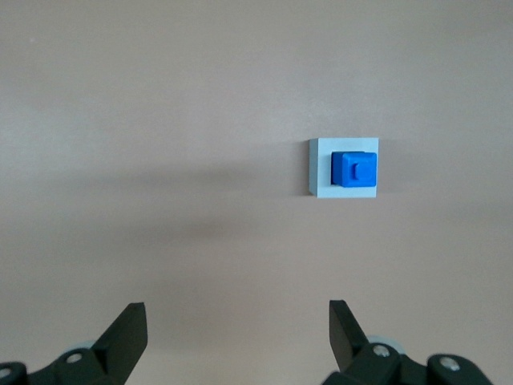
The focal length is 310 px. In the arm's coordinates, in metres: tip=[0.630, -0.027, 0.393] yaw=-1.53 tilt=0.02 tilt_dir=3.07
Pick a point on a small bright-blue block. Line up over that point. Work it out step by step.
Small bright-blue block: at (353, 168)
Spot straight below the gripper: (256, 190)
Gap right in the image ≈ 0.132 m
Gap up in the image ≈ 0.046 m
Image right, in the arm's axes = (cos(yaw), sin(yaw)) = (cos(-1.53), sin(-1.53)) = (0.041, -0.999)
Image up, in the arm's axes = (-sin(yaw), cos(yaw)) = (0.999, 0.041)
Move = gap right × image right + gap up × image up = 0.132 × (0.041, -0.999) + 0.046 × (0.999, 0.041) = (0.051, -0.130) m
Goal = tip + move = (0.630, -0.027) + (0.051, -0.130) = (0.681, -0.157) m
Length of the move = √(0.051² + (-0.130)²) = 0.140 m
Lined up already (within 0.02 m)? 0.140 ≥ 0.02, so no
